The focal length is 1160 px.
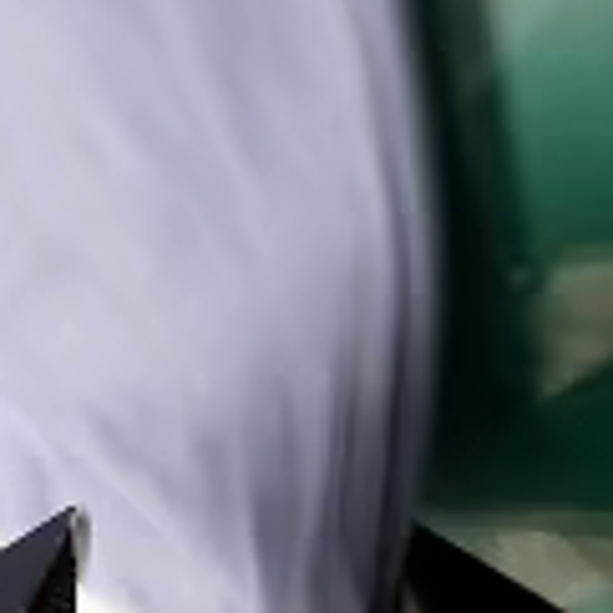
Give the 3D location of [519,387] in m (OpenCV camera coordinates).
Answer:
(0.028, 0.011, 0.155)

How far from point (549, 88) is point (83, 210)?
81 millimetres

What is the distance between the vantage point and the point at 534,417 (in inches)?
6.16

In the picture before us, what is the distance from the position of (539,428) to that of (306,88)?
0.054 metres

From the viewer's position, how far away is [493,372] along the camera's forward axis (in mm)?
156

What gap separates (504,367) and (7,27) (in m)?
0.087

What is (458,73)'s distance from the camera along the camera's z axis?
0.137m

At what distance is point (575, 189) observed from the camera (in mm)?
137

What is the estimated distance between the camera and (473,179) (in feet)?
0.469

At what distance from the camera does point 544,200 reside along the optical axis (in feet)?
0.458

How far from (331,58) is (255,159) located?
2.0cm

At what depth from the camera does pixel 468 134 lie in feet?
0.460

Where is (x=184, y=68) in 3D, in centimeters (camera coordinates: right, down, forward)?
(-1.6, -3.2, 15.5)

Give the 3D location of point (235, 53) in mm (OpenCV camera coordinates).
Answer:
(-9, -32, 150)

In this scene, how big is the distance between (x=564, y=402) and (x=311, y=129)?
0.156 ft

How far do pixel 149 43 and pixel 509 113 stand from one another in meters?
0.050

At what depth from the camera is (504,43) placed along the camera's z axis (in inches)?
5.20

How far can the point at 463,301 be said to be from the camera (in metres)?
0.152
